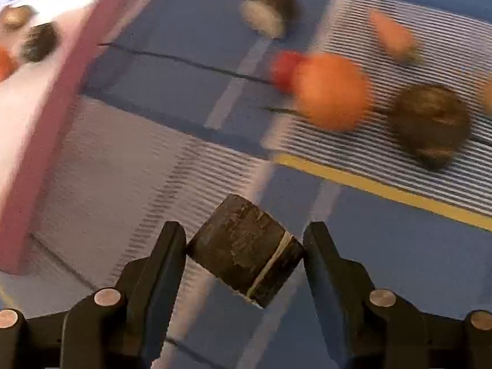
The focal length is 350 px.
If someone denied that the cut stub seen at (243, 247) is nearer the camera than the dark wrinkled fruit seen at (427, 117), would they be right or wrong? wrong
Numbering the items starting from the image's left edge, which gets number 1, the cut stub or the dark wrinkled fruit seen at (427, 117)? the cut stub
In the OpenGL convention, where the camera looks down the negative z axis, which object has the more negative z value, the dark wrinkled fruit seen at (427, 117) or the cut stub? the dark wrinkled fruit
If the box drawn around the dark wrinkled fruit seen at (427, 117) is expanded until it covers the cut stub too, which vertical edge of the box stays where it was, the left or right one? right
